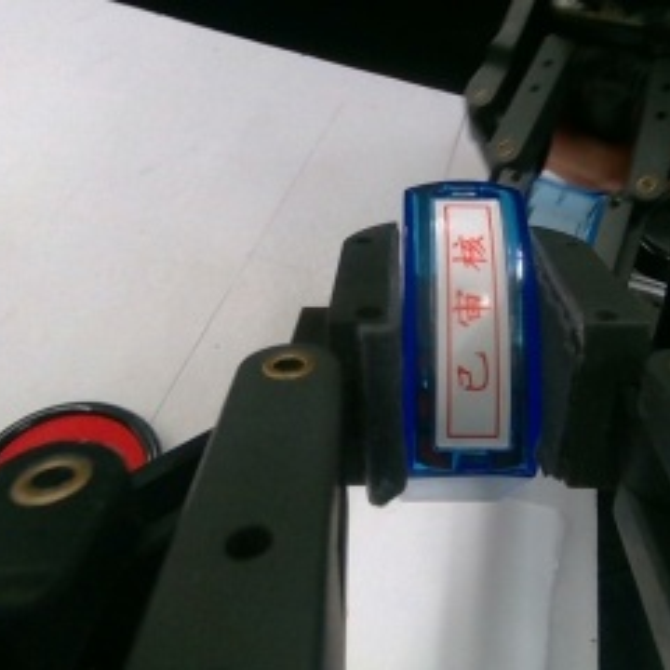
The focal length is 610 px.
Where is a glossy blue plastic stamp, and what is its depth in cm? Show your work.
Location: (470, 286)
Opposite edges: (471, 182), (471, 495)
Size in the image = 495 − 182 = 313 px
Actual size ≈ 5.7 cm
Depth = focal length × actual size / size in the image = 610 × 5.7 / 313 = 11.1 cm
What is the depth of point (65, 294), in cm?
29.5
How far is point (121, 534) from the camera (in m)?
0.061
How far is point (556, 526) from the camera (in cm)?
26.2
